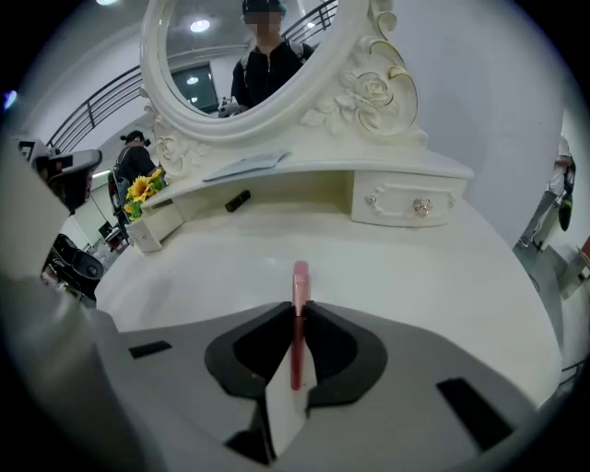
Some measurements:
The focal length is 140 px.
Please report the distance between the lens and the little drawer at (410, 206). -> 0.152 m.
Estimate depth: pixel (305, 207). -> 0.262 m.
What is the distance between the camera and pixel (294, 244)? -> 0.189 m.
How much farther off is pixel (268, 179) than pixel (210, 300)? -> 0.175 m.
depth of pixel (415, 149) -> 0.195 m.
what depth is pixel (222, 265) at -> 0.178 m.
What's the depth to pixel (219, 238)? -> 0.230 m.
Measure how far pixel (415, 149) and the little drawer at (410, 206) are from each other. -> 0.152 m.
